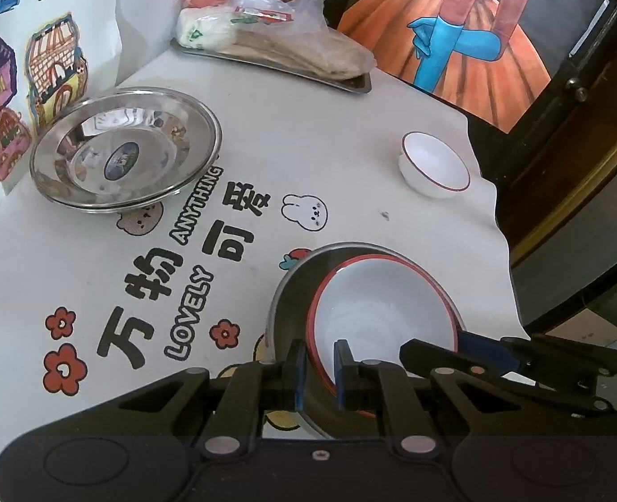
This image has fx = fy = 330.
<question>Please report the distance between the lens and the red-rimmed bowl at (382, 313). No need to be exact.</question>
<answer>Approx. 184 mm.</answer>
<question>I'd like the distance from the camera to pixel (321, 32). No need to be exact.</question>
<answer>Approx. 409 mm.</answer>
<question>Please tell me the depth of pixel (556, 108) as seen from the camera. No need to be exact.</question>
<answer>Approx. 750 mm.</answer>
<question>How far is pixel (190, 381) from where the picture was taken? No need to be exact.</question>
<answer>Approx. 85 mm.</answer>
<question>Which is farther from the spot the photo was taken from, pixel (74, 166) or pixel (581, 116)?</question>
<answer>Pixel (581, 116).</answer>
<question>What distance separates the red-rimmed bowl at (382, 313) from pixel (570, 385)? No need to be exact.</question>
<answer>Approx. 119 mm.</answer>
